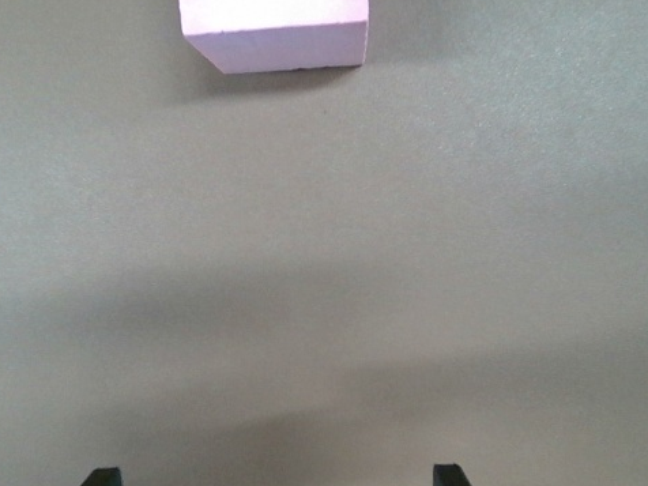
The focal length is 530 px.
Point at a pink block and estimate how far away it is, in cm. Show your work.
Location: (259, 10)
Edge pixels: (181, 12), (368, 12)
Size in the image = 368 − 181 = 187 px
Physical size ≈ 5.9 cm
Depth = focal length × physical size / size in the image = 530 × 5.9 / 187 = 16.7 cm
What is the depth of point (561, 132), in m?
0.221
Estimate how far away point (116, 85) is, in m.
0.233
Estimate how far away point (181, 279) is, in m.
0.246
